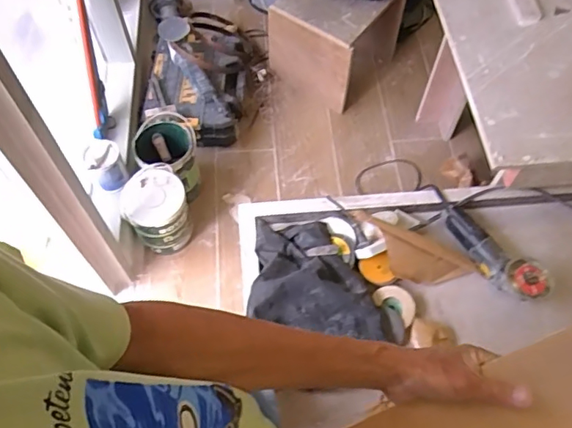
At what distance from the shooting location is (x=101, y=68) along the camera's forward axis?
1757 millimetres

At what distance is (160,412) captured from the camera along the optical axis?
0.303 meters

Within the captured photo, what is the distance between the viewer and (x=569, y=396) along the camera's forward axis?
0.476 metres

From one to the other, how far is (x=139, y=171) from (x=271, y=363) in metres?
1.120

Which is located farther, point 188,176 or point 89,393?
point 188,176

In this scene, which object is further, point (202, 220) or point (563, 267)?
point (202, 220)

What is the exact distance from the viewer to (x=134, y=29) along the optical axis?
2.000 metres

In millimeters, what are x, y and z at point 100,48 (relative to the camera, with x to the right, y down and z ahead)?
(-615, -547, 1731)

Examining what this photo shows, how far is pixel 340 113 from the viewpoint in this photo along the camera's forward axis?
190.7 centimetres

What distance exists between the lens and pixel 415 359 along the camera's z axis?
1.637 ft

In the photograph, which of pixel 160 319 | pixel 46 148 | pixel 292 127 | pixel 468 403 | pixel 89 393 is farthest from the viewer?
pixel 292 127

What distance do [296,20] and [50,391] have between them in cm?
165.7

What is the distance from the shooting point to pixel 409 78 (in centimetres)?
206.6

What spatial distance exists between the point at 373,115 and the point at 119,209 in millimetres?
952

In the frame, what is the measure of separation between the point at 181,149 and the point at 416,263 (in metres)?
0.825

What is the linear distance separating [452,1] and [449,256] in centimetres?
68.1

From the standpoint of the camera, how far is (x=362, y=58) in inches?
81.13

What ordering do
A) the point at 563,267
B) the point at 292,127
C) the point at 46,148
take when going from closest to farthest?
1. the point at 46,148
2. the point at 563,267
3. the point at 292,127

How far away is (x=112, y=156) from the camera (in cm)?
146.6

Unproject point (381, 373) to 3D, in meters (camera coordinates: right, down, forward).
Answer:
(0.091, 0.152, 0.498)

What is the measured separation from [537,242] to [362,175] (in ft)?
2.159

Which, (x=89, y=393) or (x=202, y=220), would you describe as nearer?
(x=89, y=393)

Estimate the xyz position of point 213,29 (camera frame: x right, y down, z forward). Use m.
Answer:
(-0.278, -0.709, 2.011)
